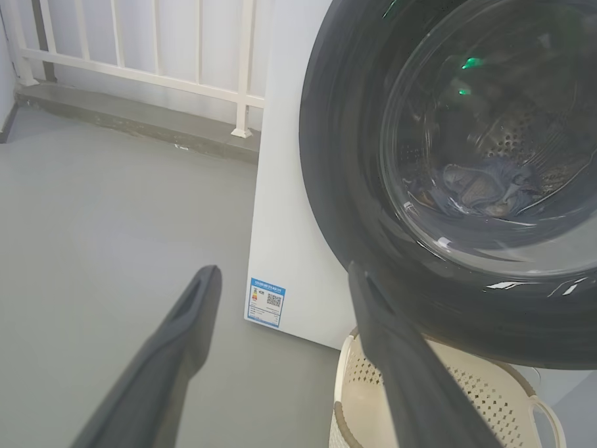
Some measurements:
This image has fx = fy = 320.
Checking: how far is the blue label at (x=266, y=302) from my camera right now?
A) 60.0 centimeters B) 402.2 centimeters C) 113.2 centimeters D) 213.3 centimeters
Answer: A
Compute the depth of the washing machine at (x=294, y=201) in camera coordinates.
A) 48.0 centimeters B) 29.2 centimeters
Answer: A
From this vantage point, how far off is the clothes at (x=482, y=188)?
A) 50.9 centimeters B) 27.1 centimeters
Answer: A
depth check: the spot at pixel (x=281, y=68) beyond the spot at pixel (x=245, y=164)?
A) No B) Yes
Answer: A
I'd like to know the distance between the clothes at (x=482, y=188) and the blue label at (x=266, y=302).
A) 26.3 centimeters B) 42.0 centimeters
Answer: B
